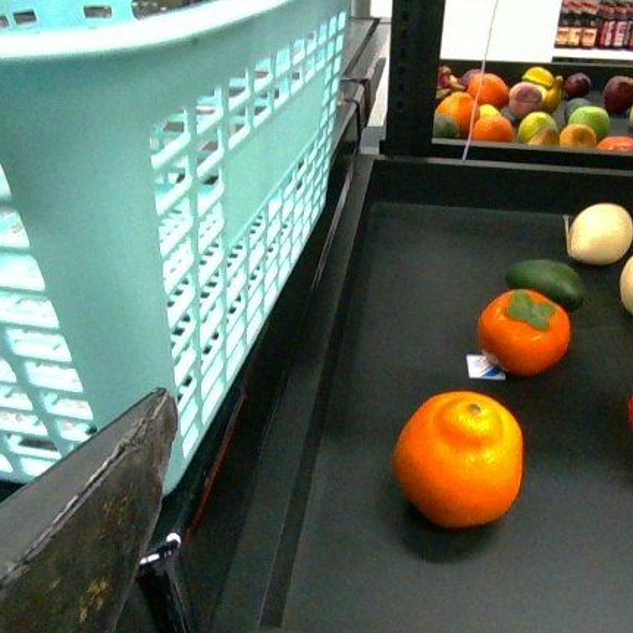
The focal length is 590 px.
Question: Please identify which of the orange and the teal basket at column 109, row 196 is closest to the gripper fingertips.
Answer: the teal basket

